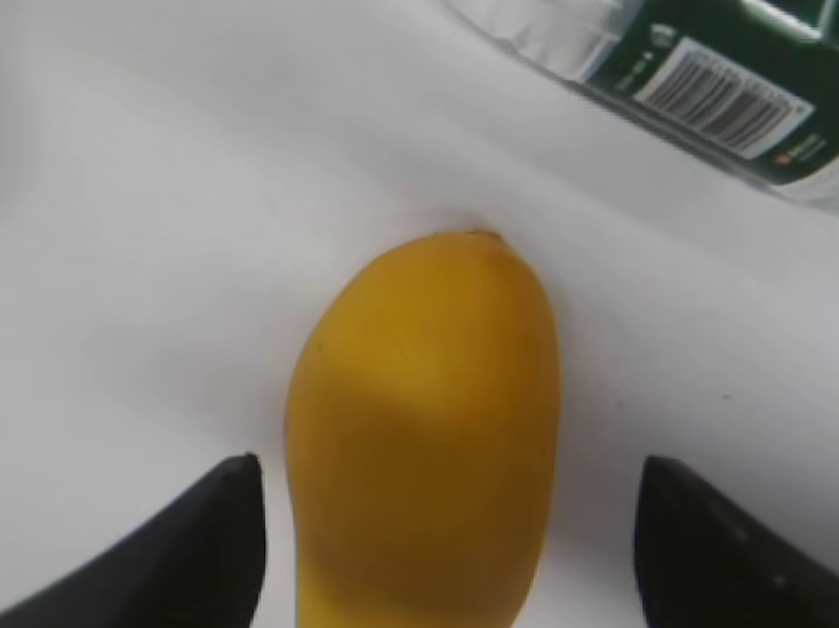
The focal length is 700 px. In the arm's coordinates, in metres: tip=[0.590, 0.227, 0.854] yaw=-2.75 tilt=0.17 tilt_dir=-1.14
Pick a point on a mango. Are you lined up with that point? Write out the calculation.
Mango: at (428, 459)
Spot straight below the gripper: (445, 444)
Gap right in the picture: about -0.003 m
Gap up in the picture: about -0.003 m
Picture right, in the arm's axes = (cos(yaw), sin(yaw)) = (cos(-2.75), sin(-2.75)) = (-0.924, -0.382)
Picture up, in the arm's axes = (-sin(yaw), cos(yaw)) = (0.382, -0.924)
Move = gap right * picture right + gap up * picture up = -0.003 * (-0.924, -0.382) + (-0.003) * (0.382, -0.924) = (0.002, 0.004) m
Target = tip + move = (0.590, 0.227) + (0.002, 0.004) = (0.592, 0.231) m
Length of the move = sqrt(0.002^2 + 0.004^2) = 0.004 m
Lined up (within 0.02 m)? 0.004 < 0.02, so yes
